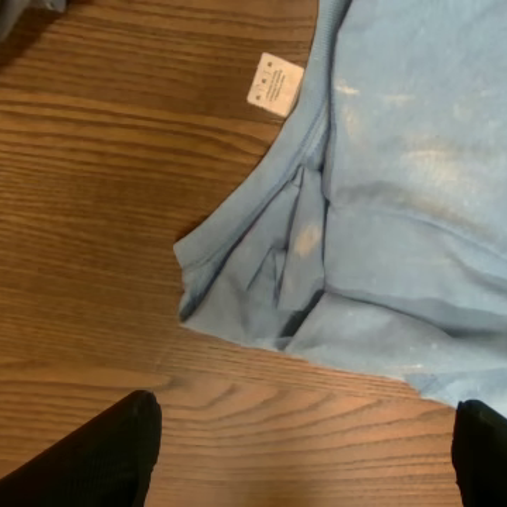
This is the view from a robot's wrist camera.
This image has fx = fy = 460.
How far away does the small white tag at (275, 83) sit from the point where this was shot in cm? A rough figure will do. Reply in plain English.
It's roughly 24 cm from the lens.
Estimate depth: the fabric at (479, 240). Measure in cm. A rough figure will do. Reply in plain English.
About 27 cm from the camera.
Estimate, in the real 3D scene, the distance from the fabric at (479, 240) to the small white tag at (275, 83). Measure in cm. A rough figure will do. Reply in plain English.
Straight line: 14 cm.
